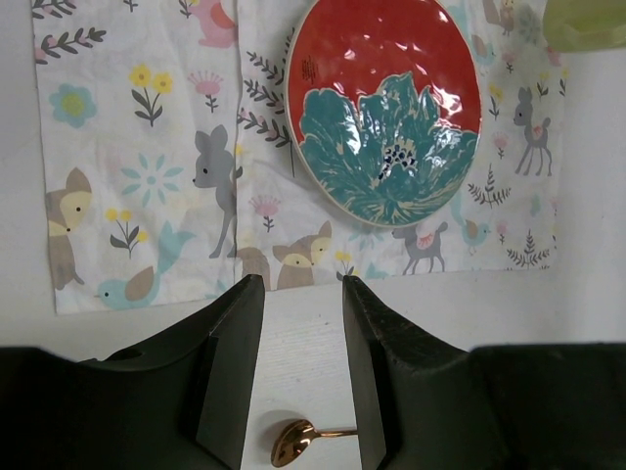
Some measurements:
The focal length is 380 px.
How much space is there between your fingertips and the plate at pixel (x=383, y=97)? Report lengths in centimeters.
25.7cm from the fingertips.
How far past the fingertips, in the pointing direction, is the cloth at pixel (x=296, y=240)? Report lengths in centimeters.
12.5cm in the pointing direction.
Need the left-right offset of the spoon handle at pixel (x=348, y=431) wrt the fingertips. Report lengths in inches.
It comes to 1.5in right.
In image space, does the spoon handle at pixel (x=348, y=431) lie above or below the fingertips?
In the photo, the spoon handle at pixel (x=348, y=431) is below the fingertips.
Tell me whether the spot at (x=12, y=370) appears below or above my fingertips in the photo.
The spot at (x=12, y=370) appears below the fingertips in the photo.
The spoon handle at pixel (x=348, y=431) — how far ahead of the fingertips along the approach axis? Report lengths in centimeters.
Looks like 0.8cm.
